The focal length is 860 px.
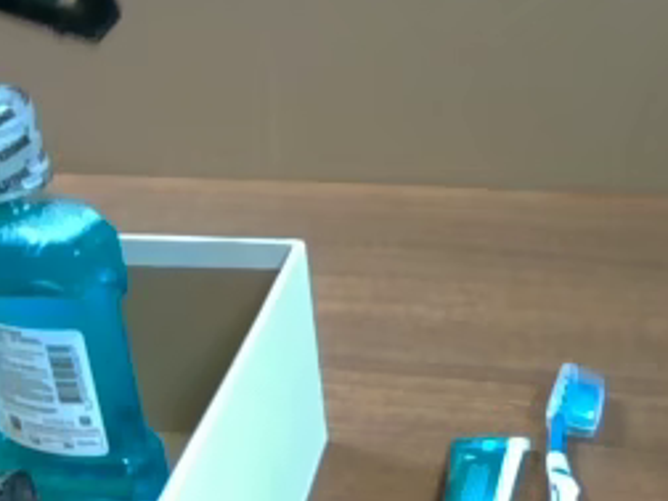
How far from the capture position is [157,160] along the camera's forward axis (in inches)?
27.13

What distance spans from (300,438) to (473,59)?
0.32 m

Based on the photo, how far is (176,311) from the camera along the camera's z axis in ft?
1.20

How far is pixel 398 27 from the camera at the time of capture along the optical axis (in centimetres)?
58.4

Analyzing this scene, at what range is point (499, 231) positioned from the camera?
1.847 feet

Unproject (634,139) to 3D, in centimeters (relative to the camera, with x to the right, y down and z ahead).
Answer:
(21.2, -7.8, 57.9)

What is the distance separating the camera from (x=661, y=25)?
534 millimetres

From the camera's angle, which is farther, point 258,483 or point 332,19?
point 332,19

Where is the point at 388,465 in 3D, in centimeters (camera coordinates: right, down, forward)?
(2.5, 9.3, 38.2)

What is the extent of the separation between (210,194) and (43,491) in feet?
1.07

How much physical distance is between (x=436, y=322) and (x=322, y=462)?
0.12 meters

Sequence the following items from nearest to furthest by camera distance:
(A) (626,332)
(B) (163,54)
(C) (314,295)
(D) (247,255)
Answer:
(D) (247,255) → (A) (626,332) → (C) (314,295) → (B) (163,54)

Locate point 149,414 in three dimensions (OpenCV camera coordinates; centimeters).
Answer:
(-7.8, 7.1, 39.7)

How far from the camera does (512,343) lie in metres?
0.45

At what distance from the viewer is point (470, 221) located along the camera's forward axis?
58.3 centimetres

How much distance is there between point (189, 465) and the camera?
250mm

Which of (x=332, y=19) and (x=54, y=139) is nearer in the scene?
(x=332, y=19)

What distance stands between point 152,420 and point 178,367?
0.118 feet

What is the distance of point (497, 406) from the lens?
0.41m

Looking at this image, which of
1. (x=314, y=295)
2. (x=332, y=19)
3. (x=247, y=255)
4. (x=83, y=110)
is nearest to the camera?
(x=247, y=255)

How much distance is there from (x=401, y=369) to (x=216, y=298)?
0.12 m

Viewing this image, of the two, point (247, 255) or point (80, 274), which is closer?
point (80, 274)

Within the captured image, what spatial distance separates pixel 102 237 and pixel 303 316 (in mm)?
81
